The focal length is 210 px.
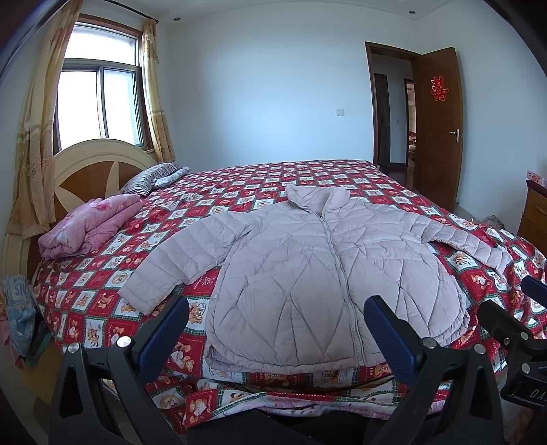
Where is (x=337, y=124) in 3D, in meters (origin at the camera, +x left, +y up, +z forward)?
(-0.769, 1.367, 2.268)

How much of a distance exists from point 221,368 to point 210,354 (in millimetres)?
30

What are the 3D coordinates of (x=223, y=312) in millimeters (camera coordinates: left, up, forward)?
(93, -136, 347)

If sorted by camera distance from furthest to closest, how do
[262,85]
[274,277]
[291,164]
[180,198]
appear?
[262,85]
[291,164]
[180,198]
[274,277]

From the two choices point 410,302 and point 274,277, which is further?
point 274,277

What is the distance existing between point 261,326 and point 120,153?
179.5cm

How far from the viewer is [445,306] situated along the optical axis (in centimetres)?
27.8

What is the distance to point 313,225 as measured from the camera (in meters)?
0.604

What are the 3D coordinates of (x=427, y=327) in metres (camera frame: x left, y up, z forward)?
(-0.264, -0.159, 0.268)

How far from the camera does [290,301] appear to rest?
35.7cm

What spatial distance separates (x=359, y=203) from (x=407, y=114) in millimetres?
4425

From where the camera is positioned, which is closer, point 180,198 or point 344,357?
point 344,357

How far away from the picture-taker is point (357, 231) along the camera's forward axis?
1.688 feet

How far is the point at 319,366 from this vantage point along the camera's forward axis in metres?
0.265

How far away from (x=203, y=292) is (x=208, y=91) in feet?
8.568

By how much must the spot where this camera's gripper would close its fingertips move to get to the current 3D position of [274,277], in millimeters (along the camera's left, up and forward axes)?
(3, -49, 284)

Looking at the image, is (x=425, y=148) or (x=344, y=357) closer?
(x=344, y=357)

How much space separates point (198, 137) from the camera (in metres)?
2.372

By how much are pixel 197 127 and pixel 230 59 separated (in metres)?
1.005

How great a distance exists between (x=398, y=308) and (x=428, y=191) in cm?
289.9

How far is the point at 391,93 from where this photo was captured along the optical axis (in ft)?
10.328

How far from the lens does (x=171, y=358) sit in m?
0.301

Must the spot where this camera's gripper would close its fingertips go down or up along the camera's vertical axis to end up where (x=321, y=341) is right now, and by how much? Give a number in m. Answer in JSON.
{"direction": "down", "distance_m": 0.130}

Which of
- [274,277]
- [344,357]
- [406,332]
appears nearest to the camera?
[406,332]

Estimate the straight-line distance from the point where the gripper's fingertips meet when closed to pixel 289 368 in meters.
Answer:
0.213

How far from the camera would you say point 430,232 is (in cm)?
48.9

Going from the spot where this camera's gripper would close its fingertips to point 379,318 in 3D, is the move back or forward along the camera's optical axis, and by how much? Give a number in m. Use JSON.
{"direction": "back", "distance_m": 0.042}
